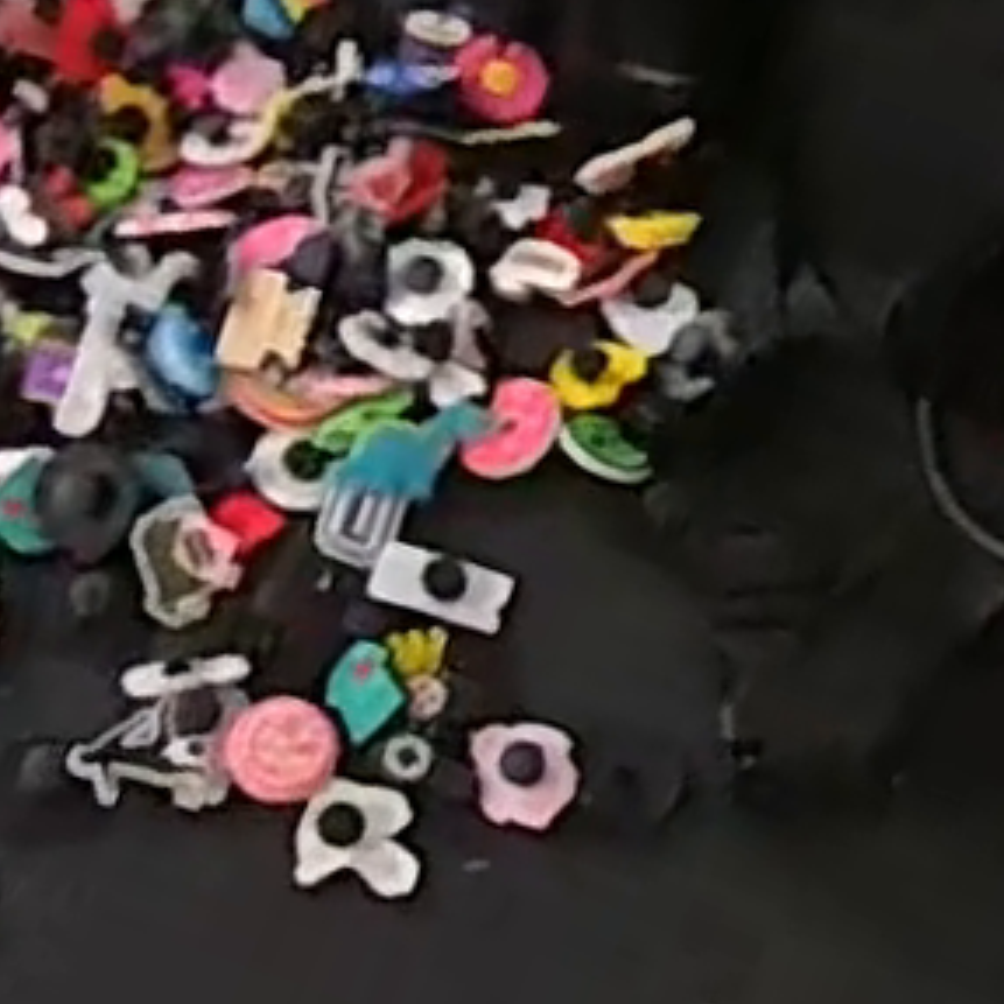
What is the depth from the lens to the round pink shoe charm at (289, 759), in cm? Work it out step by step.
Opposite edges: (221, 752), (342, 752)
Actual size across the line of sight ≈ 3.0 cm
Size in the image = 342 − 221 = 121 px
Focal length ≈ 2040 px
Distance from the camera = focal length × actual size ÷ size in the image = 2040 × 3.0 ÷ 121 = 50.6 cm
